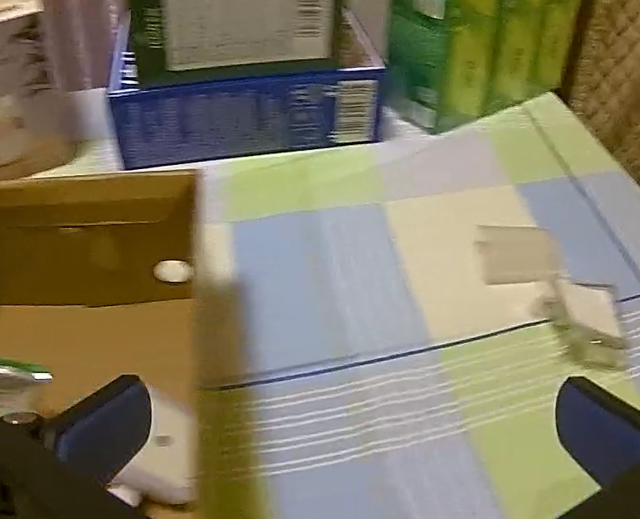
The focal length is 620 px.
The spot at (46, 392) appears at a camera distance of 42.4 cm.
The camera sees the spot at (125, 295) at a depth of 48.0 cm.
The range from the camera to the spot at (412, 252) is 54.7 cm.
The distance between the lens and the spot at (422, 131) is 67.9 cm.
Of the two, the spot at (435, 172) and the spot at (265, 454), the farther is the spot at (435, 172).
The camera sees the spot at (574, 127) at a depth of 70.2 cm.
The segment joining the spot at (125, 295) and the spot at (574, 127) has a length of 55.0 cm.
